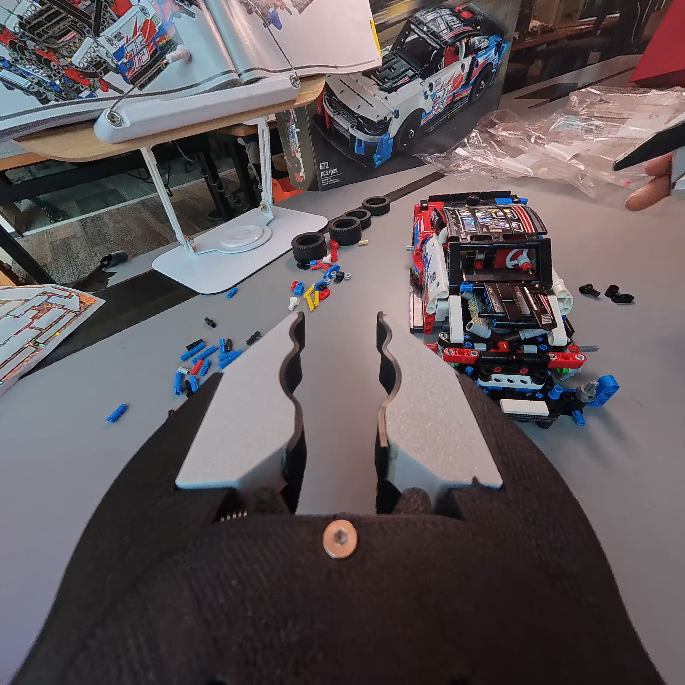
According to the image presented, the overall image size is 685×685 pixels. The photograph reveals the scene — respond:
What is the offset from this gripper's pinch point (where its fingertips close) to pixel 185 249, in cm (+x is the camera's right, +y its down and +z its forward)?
(-21.6, -11.3, 24.4)

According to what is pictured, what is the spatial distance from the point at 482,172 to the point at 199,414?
568mm

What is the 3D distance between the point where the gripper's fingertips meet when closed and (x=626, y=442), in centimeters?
18.8

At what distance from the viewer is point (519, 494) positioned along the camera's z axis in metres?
0.061

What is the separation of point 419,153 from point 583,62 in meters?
1.237

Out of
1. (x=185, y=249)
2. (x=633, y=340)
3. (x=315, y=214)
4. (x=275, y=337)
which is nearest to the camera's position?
(x=275, y=337)

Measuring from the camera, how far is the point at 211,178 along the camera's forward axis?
5.423 feet

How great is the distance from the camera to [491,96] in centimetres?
53.8

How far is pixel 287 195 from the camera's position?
1.882 m

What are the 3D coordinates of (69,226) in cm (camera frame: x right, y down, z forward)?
(-253.3, -107.4, 266.5)

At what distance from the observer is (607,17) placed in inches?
110.13

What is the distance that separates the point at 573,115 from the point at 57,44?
0.593m

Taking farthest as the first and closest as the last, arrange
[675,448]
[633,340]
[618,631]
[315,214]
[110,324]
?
[315,214] → [110,324] → [633,340] → [675,448] → [618,631]

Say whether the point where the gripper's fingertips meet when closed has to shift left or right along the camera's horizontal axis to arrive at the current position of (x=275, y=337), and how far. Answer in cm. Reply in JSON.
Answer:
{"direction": "left", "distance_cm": 2.6}

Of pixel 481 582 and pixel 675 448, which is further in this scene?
pixel 675 448

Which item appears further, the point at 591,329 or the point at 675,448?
the point at 591,329

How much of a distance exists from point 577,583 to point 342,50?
0.539 metres

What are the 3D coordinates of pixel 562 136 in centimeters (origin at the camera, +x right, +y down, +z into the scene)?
(32.5, -30.4, 42.4)

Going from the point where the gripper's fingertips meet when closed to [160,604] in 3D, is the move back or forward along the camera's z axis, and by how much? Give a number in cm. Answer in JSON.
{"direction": "back", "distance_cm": 11.0}

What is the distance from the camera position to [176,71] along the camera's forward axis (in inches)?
10.23

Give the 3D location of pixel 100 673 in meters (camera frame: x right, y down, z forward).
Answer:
(-0.031, 0.043, 0.037)

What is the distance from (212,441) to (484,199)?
36.9 cm

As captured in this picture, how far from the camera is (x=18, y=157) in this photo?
1026 mm

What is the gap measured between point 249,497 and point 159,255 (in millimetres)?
472

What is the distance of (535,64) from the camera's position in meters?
1.176

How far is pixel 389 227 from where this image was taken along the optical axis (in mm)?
406

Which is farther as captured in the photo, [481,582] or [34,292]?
[34,292]
